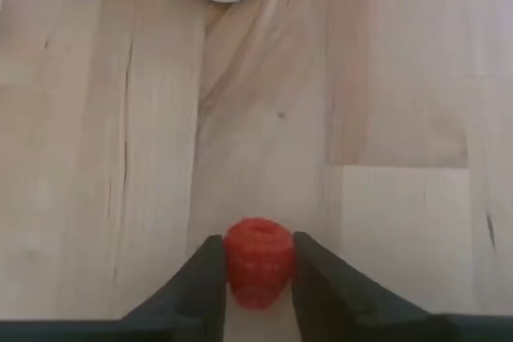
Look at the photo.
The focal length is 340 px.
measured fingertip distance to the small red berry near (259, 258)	16mm
